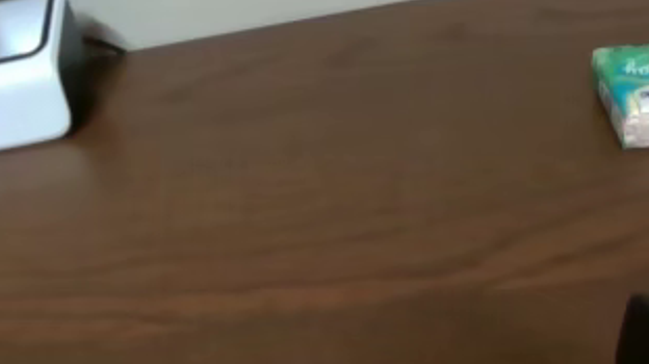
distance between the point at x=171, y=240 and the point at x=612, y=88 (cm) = 26.4
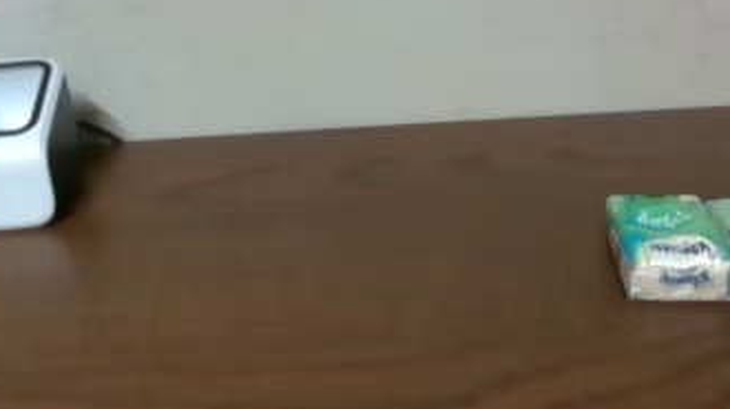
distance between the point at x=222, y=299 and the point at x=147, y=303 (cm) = 4.4
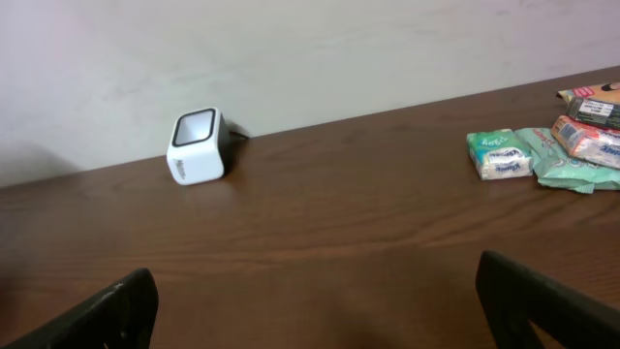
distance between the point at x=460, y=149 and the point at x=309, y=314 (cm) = 30.6
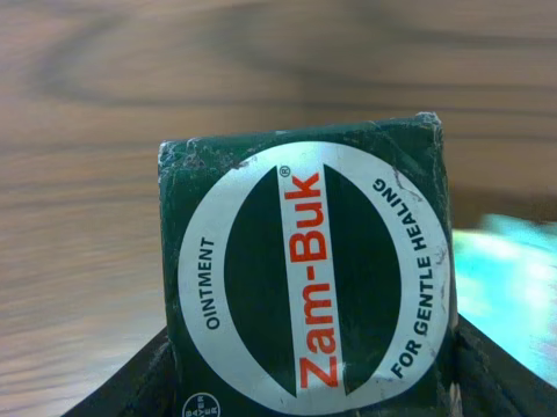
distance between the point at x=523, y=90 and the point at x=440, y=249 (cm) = 18.5
